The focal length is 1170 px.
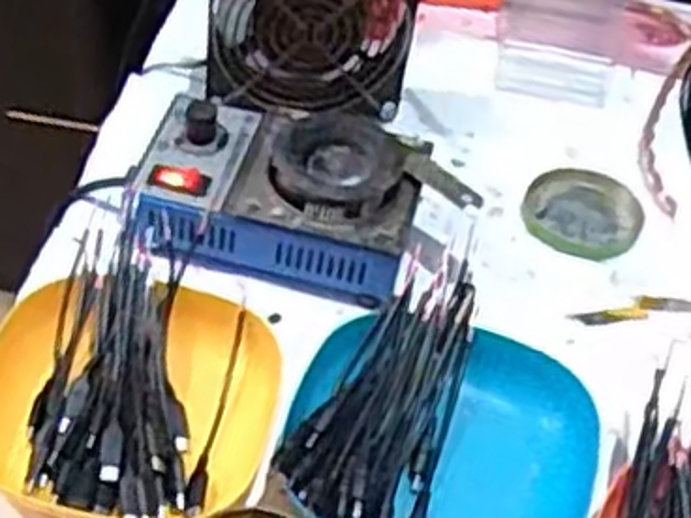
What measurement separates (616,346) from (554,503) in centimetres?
12.2

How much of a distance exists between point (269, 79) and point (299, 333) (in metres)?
0.18

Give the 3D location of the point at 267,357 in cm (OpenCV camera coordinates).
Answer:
(-3.8, 4.8, 56.8)

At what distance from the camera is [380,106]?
28.77 inches

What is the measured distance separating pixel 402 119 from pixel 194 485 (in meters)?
0.31

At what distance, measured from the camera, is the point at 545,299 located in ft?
2.12

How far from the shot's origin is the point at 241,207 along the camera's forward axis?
0.61 m

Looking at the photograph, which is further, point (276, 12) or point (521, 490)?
point (276, 12)

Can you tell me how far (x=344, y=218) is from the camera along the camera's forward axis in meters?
0.61

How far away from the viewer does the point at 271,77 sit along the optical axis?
70.9cm

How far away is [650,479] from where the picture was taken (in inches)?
20.70

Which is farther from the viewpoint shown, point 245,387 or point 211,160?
point 211,160

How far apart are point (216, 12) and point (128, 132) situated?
9.0 centimetres

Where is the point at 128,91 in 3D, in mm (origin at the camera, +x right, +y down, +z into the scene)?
(-135, -104, 730)

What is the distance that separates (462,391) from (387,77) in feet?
0.78

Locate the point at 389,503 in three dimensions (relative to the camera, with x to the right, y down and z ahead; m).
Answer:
(0.020, 0.111, 0.526)

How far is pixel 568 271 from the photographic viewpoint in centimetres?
66.6

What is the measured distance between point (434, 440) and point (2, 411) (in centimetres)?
20.3

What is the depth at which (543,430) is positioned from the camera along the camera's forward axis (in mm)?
556

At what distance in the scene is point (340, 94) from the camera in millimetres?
719
